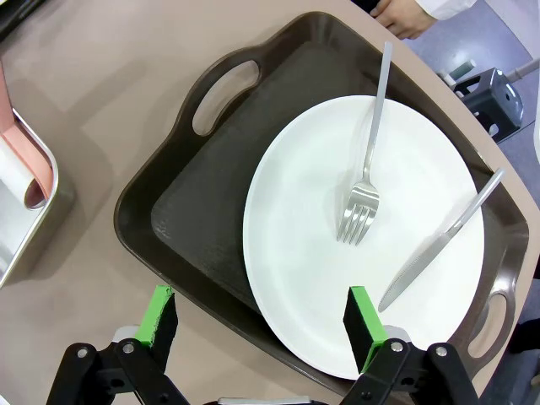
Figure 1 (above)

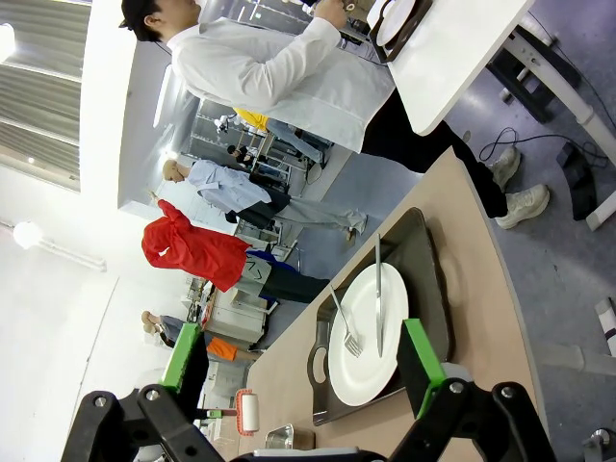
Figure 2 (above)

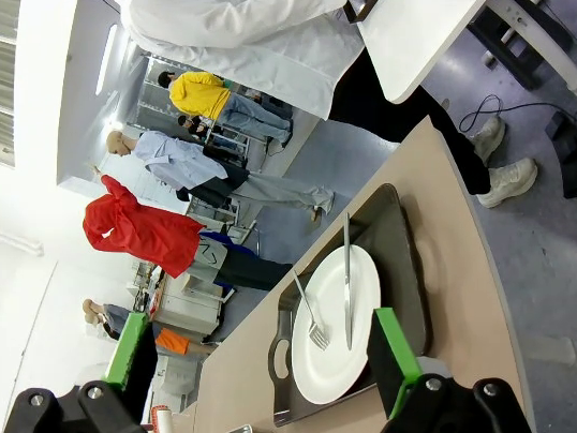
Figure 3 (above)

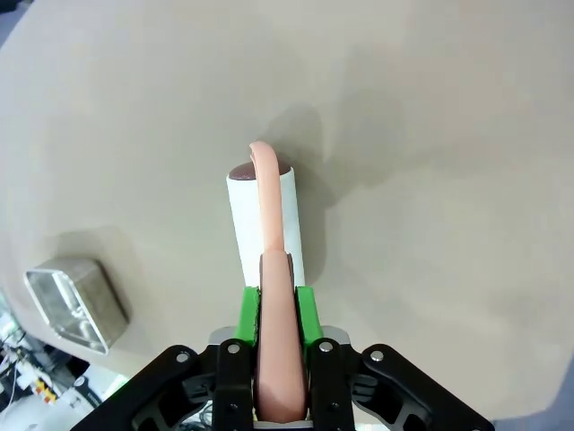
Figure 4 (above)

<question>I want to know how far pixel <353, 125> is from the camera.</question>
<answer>20.4 centimeters</answer>
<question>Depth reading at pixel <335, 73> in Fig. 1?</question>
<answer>28.3 centimeters</answer>
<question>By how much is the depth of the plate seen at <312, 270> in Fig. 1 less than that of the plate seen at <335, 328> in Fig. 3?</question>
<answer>36.0 centimeters</answer>
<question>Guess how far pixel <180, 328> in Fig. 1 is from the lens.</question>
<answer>22.8 centimeters</answer>
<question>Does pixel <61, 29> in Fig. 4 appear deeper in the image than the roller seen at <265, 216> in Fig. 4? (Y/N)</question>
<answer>Y</answer>
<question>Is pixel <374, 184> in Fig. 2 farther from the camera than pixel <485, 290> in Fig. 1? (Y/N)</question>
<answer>Y</answer>
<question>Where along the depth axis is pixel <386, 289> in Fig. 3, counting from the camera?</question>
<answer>52.7 centimeters</answer>
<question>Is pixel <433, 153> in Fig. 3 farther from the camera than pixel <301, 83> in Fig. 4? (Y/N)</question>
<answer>Y</answer>
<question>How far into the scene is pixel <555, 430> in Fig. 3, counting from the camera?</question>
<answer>86.7 centimeters</answer>
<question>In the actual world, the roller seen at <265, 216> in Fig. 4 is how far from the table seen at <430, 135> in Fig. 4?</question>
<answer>11.8 centimeters</answer>
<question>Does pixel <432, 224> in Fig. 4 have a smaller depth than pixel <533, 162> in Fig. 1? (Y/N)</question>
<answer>Y</answer>
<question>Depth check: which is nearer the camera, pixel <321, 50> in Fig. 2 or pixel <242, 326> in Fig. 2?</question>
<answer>Pixel <321, 50> in Fig. 2</answer>
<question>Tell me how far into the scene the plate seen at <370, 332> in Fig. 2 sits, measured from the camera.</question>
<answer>59.7 centimeters</answer>
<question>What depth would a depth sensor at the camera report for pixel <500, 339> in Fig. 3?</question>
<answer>33.4 centimeters</answer>
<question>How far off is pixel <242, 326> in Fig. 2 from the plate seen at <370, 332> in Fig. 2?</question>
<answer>418.1 centimeters</answer>
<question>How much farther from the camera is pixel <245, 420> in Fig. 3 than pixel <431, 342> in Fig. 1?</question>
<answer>57.0 centimeters</answer>
